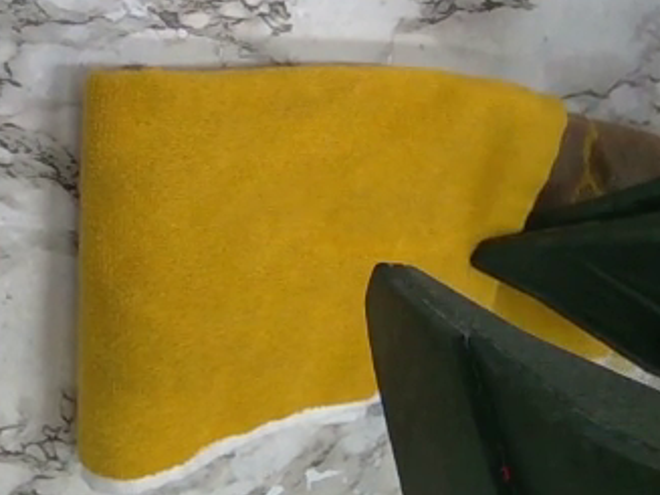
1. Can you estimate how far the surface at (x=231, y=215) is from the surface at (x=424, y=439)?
distance from the surface at (x=424, y=439) to the surface at (x=231, y=215) is roughly 0.157 metres
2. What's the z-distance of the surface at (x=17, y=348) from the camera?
Looking through the camera, the surface at (x=17, y=348) is about 0.265 metres away.
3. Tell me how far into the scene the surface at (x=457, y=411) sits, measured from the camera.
The surface at (x=457, y=411) has a depth from the camera of 0.118 metres.
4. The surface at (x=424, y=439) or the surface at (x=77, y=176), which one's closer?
Between the surface at (x=77, y=176) and the surface at (x=424, y=439), the one closer to the camera is the surface at (x=424, y=439).
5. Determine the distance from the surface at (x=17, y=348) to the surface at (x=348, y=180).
The segment joining the surface at (x=17, y=348) and the surface at (x=348, y=180) has a length of 0.123 metres.
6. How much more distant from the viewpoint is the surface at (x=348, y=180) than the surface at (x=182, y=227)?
From the camera, the surface at (x=348, y=180) is more distant than the surface at (x=182, y=227) by 0.041 metres.
